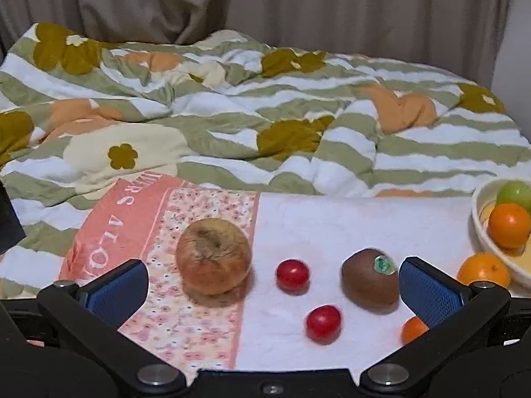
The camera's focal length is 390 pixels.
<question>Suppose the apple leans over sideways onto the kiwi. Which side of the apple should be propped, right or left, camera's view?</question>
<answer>Right</answer>
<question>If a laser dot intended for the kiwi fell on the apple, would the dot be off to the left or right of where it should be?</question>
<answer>Left</answer>
